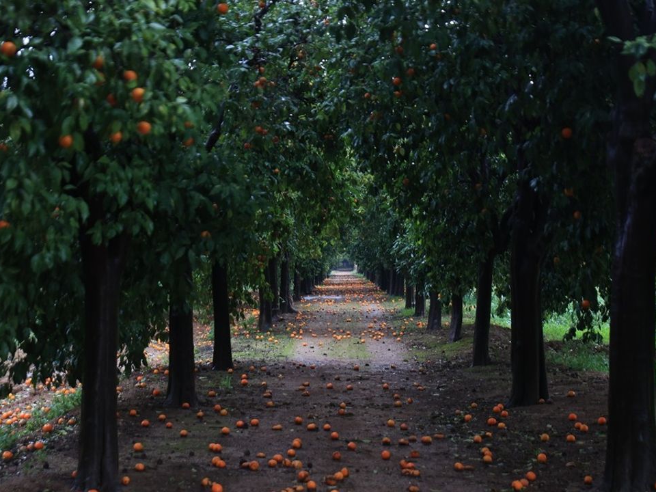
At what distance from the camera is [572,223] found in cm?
846

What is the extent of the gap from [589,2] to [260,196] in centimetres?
357

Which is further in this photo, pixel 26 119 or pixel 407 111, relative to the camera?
pixel 407 111

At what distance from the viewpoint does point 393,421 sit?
407 inches

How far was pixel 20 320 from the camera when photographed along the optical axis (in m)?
5.73

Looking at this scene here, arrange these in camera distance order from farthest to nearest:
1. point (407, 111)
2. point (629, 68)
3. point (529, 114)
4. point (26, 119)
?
point (407, 111), point (529, 114), point (629, 68), point (26, 119)

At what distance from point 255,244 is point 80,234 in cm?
235

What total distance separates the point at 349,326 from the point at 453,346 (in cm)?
818

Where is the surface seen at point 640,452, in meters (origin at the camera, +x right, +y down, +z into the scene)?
(2.55, 1.68, 6.40)

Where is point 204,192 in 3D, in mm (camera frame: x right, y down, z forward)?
(-1101, -479, 7018)

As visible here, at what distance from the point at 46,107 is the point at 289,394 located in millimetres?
8479

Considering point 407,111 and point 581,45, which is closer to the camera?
point 581,45

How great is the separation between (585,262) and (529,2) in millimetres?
3990

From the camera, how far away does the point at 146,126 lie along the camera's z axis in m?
4.65

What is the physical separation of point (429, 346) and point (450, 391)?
23.1ft

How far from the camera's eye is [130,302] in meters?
7.71

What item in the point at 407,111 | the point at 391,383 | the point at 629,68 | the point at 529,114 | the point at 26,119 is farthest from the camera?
the point at 391,383

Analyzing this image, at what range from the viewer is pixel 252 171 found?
10115mm

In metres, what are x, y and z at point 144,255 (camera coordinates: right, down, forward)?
(-1.58, 0.08, 6.76)

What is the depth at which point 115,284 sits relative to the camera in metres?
6.51

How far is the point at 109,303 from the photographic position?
21.3ft

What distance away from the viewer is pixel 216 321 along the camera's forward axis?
48.2 ft

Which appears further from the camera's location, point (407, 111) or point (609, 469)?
point (407, 111)
